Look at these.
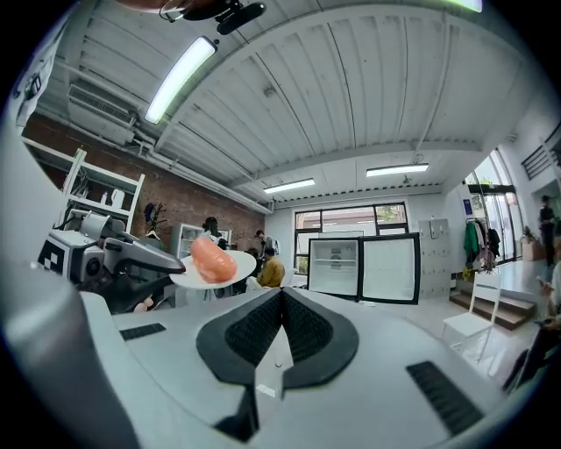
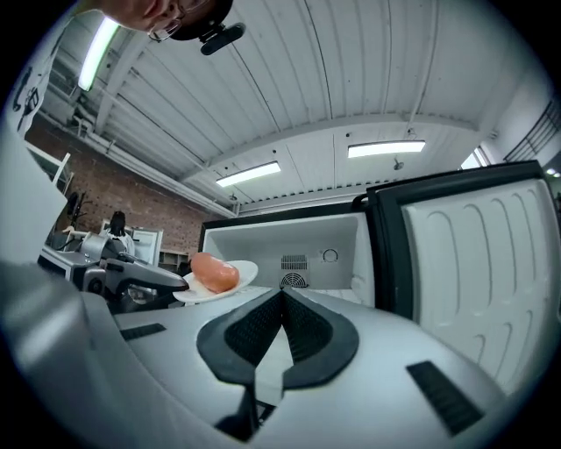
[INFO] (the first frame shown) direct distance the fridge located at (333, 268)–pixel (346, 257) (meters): 0.16
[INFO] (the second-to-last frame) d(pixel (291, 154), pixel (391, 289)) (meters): 2.48
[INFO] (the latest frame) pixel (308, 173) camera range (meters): 2.63
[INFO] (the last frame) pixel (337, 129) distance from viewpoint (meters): 1.40
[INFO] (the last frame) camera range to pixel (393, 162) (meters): 2.09
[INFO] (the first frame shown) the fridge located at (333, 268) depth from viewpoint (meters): 1.16
